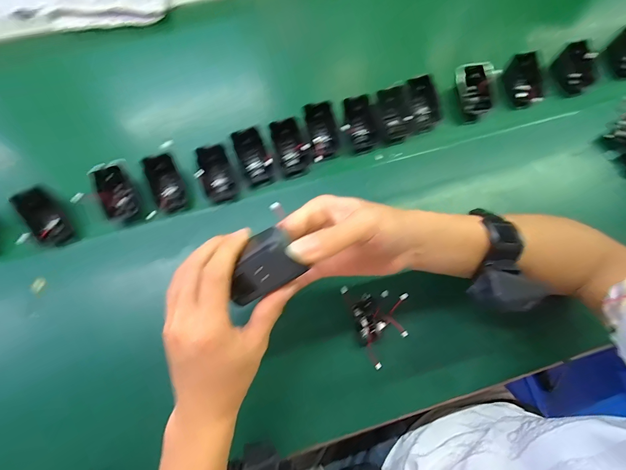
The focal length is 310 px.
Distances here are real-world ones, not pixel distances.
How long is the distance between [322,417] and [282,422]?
0.155ft

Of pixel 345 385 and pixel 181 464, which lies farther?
pixel 345 385

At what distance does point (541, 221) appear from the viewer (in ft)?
1.03

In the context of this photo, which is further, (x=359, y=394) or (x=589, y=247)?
(x=359, y=394)

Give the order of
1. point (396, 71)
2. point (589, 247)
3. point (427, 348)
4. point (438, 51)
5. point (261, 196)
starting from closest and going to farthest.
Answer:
1. point (589, 247)
2. point (427, 348)
3. point (261, 196)
4. point (438, 51)
5. point (396, 71)

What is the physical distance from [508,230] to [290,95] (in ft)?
4.16

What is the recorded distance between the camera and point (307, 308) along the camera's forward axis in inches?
15.70

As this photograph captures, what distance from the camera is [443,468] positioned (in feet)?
1.17

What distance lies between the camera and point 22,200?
37.6 centimetres

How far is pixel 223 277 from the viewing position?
221mm

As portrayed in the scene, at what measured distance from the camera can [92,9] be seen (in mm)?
519

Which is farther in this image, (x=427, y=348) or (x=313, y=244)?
(x=427, y=348)

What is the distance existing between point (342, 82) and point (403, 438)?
119.0 centimetres

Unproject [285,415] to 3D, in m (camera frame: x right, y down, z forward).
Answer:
(-0.033, 0.211, 0.359)

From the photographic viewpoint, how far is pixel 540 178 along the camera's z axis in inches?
19.03

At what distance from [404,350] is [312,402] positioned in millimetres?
127

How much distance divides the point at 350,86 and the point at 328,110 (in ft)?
2.92

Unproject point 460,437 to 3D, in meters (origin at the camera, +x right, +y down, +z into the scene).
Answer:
(0.176, 0.242, 0.368)

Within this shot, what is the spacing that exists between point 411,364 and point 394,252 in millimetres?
186

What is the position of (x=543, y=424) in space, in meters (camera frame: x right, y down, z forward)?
(0.228, 0.187, 0.304)

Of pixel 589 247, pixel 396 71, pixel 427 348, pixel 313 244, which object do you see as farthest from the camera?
pixel 396 71

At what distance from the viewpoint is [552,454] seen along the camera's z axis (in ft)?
0.85

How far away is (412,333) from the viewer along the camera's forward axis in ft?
1.21
